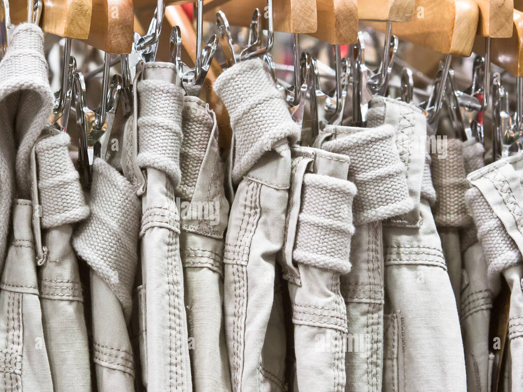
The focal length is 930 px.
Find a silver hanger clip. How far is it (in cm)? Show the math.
Position in the image: (95, 119)
Edge pixels: (83, 187), (106, 53)
Span in the image = √((106 - 83)² + (187 - 53)²) = 136 px
True span ≈ 7.2 cm
Distance = focal length · true span / span in the image = 930 · 7.2 / 136 = 49.2 cm
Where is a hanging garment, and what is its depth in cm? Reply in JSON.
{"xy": [17, 205], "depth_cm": 46.4}
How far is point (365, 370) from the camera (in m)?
0.485
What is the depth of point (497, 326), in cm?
53.0
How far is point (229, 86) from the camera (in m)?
0.478
